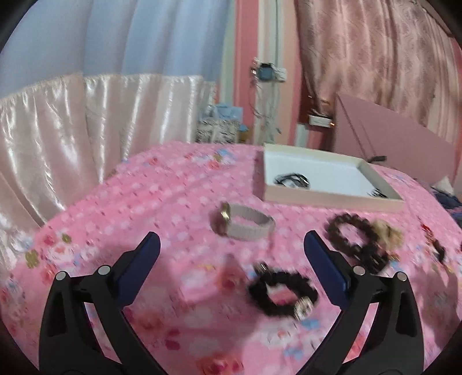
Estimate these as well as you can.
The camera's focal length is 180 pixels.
**Question:** Which image half, right or left, should the arm drop a lid in so it shares a side with the part of the white box located at (342,181)?
**Answer:** Right

**Question:** If the image were rotated by four quarter turns, would the white box located at (342,181) sit on the right or left?
**Answer:** Right

